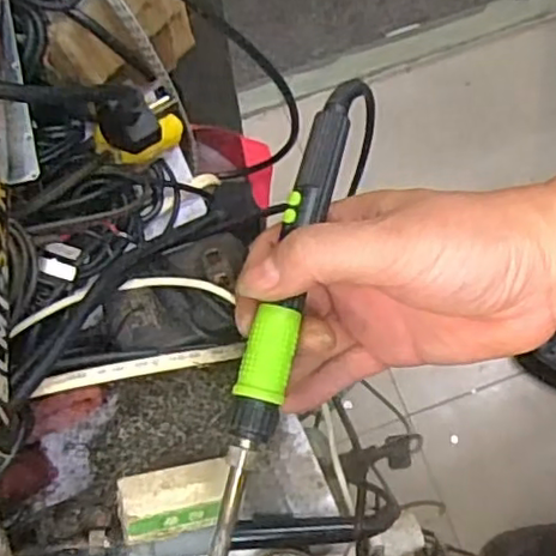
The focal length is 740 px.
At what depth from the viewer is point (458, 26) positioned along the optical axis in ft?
4.490

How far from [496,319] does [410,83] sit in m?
1.122

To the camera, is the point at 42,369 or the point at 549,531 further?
the point at 549,531

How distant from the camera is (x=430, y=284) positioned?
11.23 inches

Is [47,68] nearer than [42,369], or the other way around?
[42,369]

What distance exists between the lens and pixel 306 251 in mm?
287

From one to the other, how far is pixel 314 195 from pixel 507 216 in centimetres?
8.2

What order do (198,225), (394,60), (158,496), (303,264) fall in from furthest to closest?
(394,60)
(198,225)
(158,496)
(303,264)

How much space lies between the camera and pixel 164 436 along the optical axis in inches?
14.36

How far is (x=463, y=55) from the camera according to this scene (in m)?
1.366

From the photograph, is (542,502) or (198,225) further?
(542,502)

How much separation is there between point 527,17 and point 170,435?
4.202 feet

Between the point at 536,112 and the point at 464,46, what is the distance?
0.180m

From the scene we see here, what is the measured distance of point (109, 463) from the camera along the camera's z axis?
1.184ft

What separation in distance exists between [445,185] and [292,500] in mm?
1008

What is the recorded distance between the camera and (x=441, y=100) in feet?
4.429

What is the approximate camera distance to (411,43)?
53.62 inches

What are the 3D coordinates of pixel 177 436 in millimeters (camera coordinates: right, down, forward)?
(-50, 79, 365)

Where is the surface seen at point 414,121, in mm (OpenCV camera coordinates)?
(245, -282, 1334)

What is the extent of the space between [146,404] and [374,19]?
1.359m

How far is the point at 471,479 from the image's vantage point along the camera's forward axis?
1.125 meters

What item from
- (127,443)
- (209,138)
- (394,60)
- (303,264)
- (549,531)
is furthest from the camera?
(394,60)

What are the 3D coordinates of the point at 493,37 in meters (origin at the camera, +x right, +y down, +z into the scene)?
(0.400, -0.447, 1.379)
